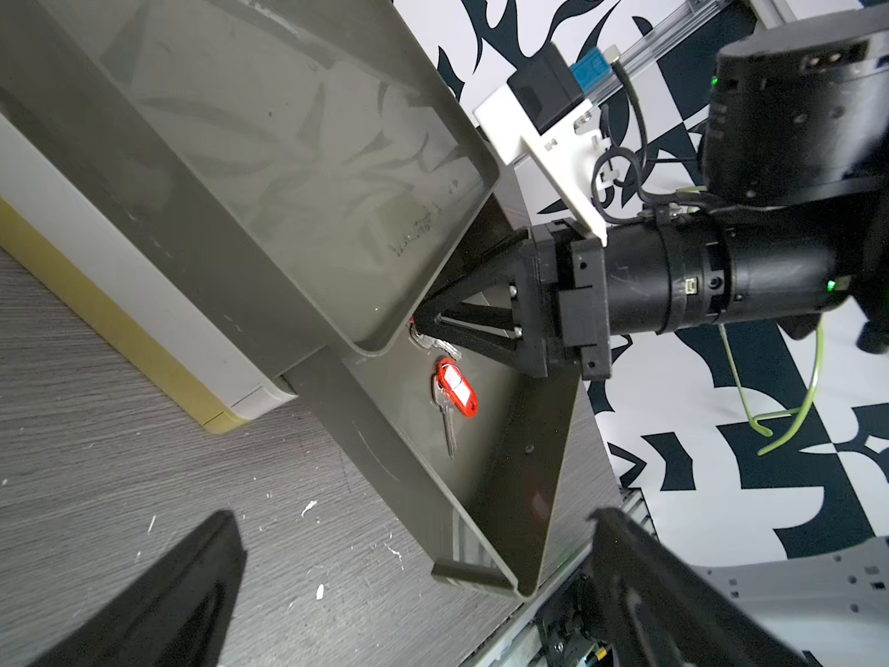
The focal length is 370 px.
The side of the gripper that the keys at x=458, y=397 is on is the right.
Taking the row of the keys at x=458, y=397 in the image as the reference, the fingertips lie below it.
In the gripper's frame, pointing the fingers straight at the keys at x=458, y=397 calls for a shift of 1.3 inches to the right and 3.0 inches down.
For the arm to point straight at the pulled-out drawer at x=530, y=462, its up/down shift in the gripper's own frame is 4.4 inches down.
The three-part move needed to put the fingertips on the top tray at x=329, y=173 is 1.5 inches to the left, 2.7 inches up and 4.6 inches forward.
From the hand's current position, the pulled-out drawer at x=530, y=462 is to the right.
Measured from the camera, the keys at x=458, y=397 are 10.5 inches away.
